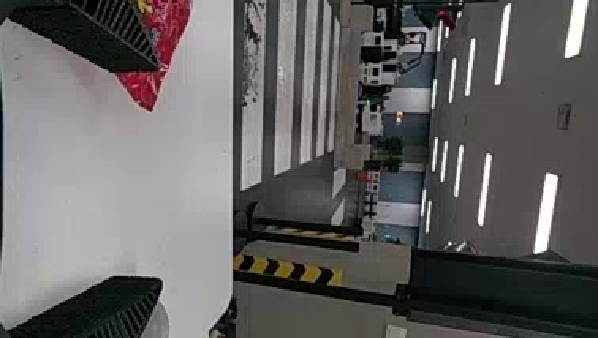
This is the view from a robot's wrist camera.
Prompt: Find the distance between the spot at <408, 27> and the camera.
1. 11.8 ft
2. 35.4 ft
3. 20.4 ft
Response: 2

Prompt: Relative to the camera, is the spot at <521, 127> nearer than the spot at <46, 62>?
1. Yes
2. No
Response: 2

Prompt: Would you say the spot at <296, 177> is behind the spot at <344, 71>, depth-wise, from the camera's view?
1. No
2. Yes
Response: 1

